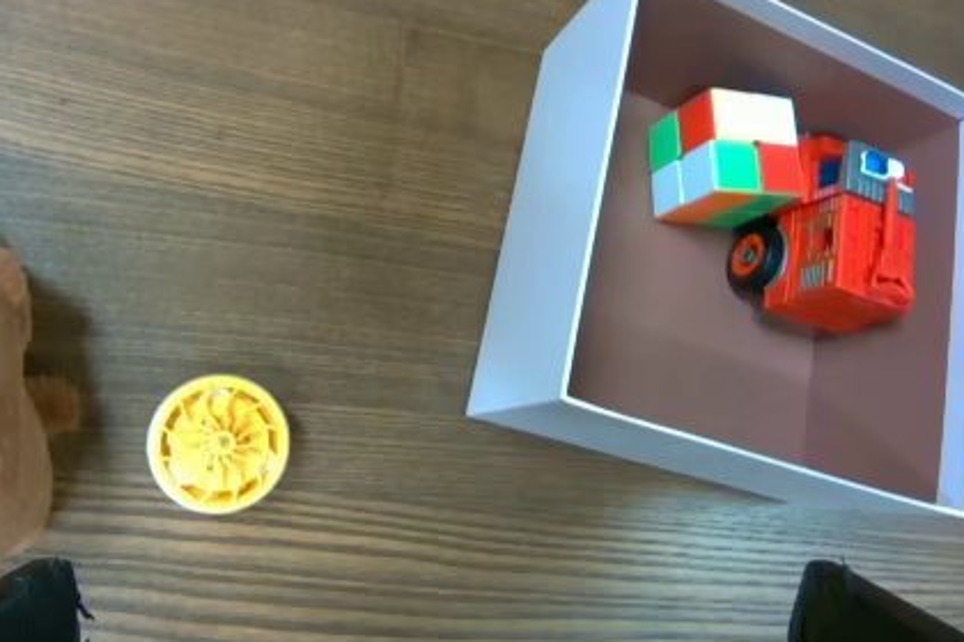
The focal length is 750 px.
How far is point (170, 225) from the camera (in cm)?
30.6
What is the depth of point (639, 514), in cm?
35.3
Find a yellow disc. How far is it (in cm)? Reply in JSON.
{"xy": [216, 432], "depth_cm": 27.2}
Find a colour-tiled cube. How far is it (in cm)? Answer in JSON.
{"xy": [721, 145], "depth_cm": 34.0}
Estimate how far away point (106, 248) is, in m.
0.297
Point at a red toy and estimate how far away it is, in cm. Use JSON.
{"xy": [822, 253], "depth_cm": 34.0}
